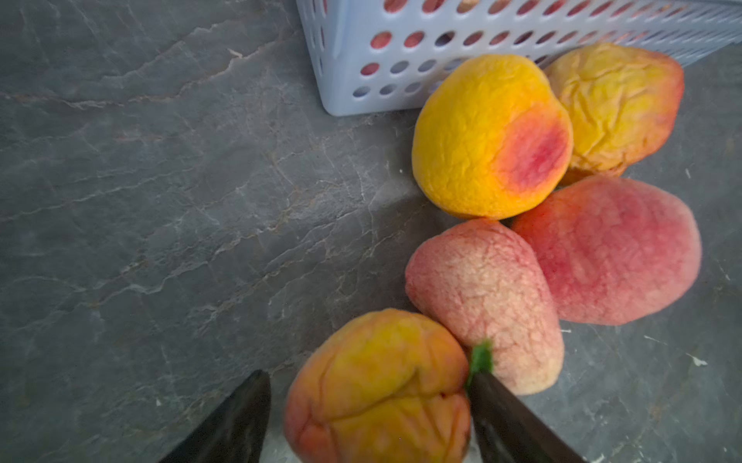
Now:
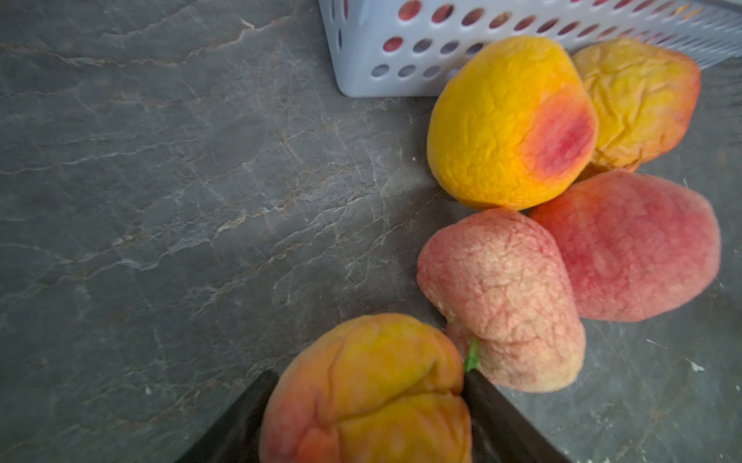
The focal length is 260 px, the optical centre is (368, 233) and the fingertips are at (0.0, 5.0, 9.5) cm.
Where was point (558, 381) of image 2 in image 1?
[538, 384]
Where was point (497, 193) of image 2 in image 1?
[476, 206]
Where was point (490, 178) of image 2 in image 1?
[468, 192]
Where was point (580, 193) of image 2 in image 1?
[561, 201]
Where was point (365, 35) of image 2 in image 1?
[342, 64]
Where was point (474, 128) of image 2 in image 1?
[449, 147]
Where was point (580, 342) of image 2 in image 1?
[557, 347]
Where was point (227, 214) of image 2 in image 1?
[223, 237]
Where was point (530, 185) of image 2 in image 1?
[506, 199]
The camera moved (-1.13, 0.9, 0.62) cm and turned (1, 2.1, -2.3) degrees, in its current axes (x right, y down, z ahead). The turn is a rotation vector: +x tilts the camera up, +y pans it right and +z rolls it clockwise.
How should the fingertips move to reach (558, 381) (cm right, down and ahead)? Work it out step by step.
Match in image 1: (538, 384)
Lens distortion: small
Without the rotation = (538, 384) rotated by (-1, -2.1, 2.3) degrees = (520, 393)
Parallax in x = 520 - 558 = -38 px
Pixels from centre = 520 - 368 = 152 px
Depth = (focal length * move right - pixels from centre * move ahead) / parallax = (260 * (-1.13) - 152 * 0.62) / (-38) = (-293.8 - 94.24) / (-38) = -388.04 / (-38) = 10.2 cm
Right of the camera ~ 7.5 cm
Down from the camera ~ 5.4 cm
Offset = (right, down, depth) - fingertips = (7.5, 5.4, 10.2) - (0.0, 5.0, 9.5) = (7.5, 0.4, 0.7) cm
Between the fingers? no
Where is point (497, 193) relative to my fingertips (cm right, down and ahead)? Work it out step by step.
Match in image 1: (476, 206)
Lens distortion: small
Without the rotation = (476, 206) rotated by (-1, -2.1, 2.3) degrees = (466, 215)
Parallax in x = 466 - 497 = -31 px
Pixels from centre = 466 - 368 = 98 px
Depth = (focal length * move right - pixels from centre * move ahead) / parallax = (260 * (-1.13) - 98 * 0.62) / (-31) = (-293.8 - 60.76) / (-31) = -354.56 / (-31) = 11.4 cm
Right of the camera = (x - centre x) * depth / focal length = (497 - 368) * 11.4 / 260 = 5.7 cm
Down from the camera = (y - centre y) * depth / focal length = (193 - 233) * 11.4 / 260 = -1.8 cm
Offset = (right, down, depth) - fingertips = (5.7, -1.8, 11.4) - (0.0, 5.0, 9.5) = (5.7, -6.8, 1.9) cm
Between the fingers? no
